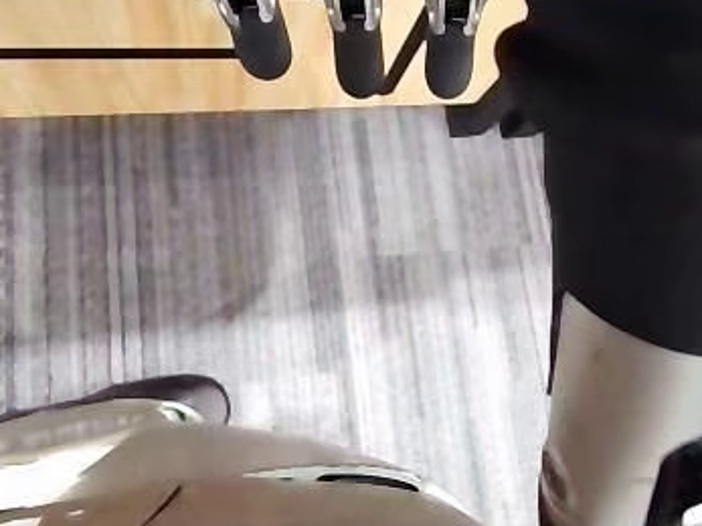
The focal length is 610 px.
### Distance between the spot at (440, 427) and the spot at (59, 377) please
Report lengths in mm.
344 mm

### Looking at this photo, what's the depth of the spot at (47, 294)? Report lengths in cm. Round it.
58 cm

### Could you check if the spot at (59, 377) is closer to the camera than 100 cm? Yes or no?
yes

